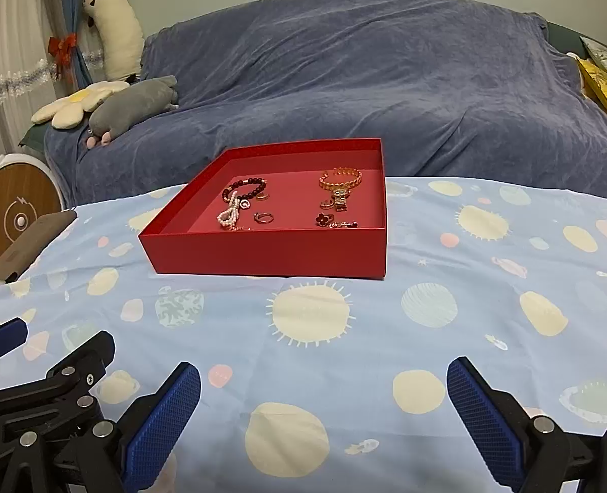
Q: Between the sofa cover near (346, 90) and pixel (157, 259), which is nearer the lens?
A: pixel (157, 259)
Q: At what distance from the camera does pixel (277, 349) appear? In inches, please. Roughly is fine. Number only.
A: 8
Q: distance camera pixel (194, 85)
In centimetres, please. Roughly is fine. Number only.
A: 127
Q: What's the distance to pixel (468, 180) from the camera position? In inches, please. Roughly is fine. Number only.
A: 15
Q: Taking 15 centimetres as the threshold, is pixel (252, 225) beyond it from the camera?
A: yes
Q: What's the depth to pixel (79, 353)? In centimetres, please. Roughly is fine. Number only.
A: 11
